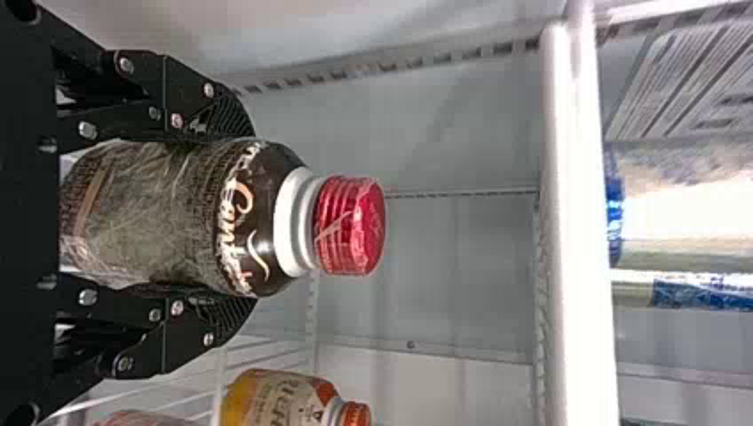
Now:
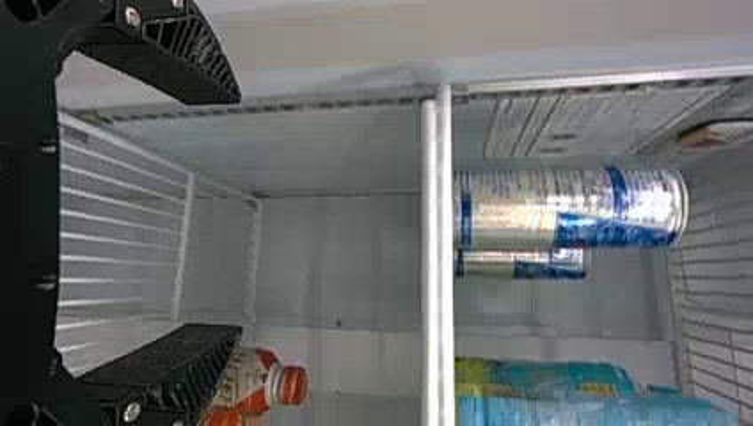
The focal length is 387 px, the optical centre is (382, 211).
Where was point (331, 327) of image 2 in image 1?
[401, 350]
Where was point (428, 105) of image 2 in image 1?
[555, 30]
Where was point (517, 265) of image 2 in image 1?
[657, 287]
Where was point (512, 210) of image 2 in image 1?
[702, 206]
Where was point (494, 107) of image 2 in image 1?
[643, 49]
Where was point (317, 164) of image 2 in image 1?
[382, 157]
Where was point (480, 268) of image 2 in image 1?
hidden
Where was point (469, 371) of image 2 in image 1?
out of view
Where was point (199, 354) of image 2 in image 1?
on the gripper
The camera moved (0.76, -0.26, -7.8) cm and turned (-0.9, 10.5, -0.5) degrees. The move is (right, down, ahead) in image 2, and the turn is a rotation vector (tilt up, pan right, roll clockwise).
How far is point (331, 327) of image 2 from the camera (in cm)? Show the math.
Same point in image 1: (401, 350)
Lens distortion: small
Without the rotation = (401, 350) rotated by (0.9, -10.5, 0.5) degrees = (329, 344)
Shift in y = 344 - 327 = 17 px
Pixels from centre = 344 - 211 = 133 px
Depth = (focal length · move down - pixels from centre · move ahead) / shift = (387 · (-0.26) - 133 · (-7.8)) / 17 = (-100.62 - (-1037.4)) / 17 = 936.78 / 17 = 55.1 cm
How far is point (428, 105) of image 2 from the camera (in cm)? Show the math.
Same point in image 1: (555, 30)
Lens distortion: small
Without the rotation = (555, 30) rotated by (0.9, -10.5, 0.5) degrees = (478, 35)
Shift in y = 35 - 105 = -70 px
Pixels from centre = 35 - 211 = -176 px
Depth = (focal length · move down - pixels from centre · move ahead) / shift = (387 · (-0.26) - (-176) · (-7.8)) / (-70) = (-100.62 - 1372.8) / (-70) = -1473.42 / (-70) = 21.0 cm
